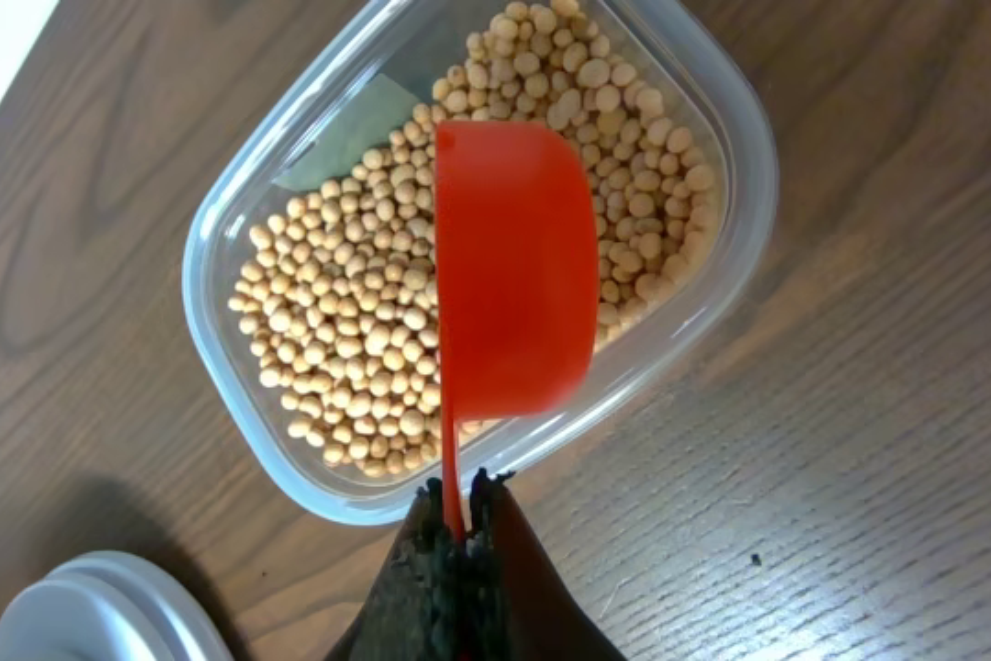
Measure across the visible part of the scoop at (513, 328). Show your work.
Physical span ≈ 2.7 cm
Endpoints: (442, 330), (596, 326)
Span in pixels = √((596 - 442)² + (330 - 326)²) = 154 px
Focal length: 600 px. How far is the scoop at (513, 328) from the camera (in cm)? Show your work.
Distance = focal length × physical span / span in pixels = 600 × 2.7 / 154 = 10.5 cm
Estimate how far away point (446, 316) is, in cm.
10.0
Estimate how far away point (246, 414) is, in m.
0.178
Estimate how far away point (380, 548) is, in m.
0.247
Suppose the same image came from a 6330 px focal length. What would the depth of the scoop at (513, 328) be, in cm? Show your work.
Distance = focal length × physical span / span in pixels = 6330 × 2.7 / 154 = 111.0 cm
